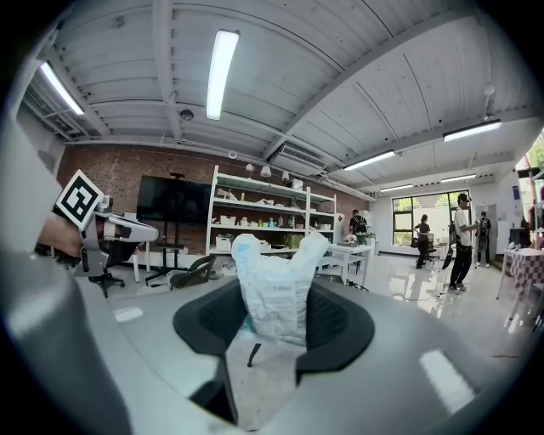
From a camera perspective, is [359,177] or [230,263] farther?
[359,177]

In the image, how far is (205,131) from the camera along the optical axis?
216.1 cm

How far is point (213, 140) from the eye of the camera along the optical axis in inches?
98.10

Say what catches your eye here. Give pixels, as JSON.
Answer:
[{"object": "wrapper", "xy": [274, 285]}]

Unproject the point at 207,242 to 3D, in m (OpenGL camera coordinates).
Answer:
(-1.025, -0.439, -1.797)

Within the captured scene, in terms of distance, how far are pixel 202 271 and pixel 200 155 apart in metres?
2.370

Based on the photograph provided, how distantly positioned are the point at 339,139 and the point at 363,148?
647mm

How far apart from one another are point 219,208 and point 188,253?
1.104 m

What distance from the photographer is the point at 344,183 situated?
4.485m

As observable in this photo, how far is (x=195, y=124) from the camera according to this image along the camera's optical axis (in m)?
1.930

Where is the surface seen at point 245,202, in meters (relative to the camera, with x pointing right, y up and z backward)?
(-0.506, 0.194, -2.139)

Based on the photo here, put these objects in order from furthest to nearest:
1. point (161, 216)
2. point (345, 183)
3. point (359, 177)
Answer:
point (345, 183), point (359, 177), point (161, 216)

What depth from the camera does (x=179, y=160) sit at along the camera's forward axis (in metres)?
2.144

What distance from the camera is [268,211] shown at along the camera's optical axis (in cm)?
296.3

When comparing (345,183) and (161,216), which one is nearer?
(161,216)

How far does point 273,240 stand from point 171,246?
2079 millimetres

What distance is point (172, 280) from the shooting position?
105.4 cm

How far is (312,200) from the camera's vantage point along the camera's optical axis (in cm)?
338.0
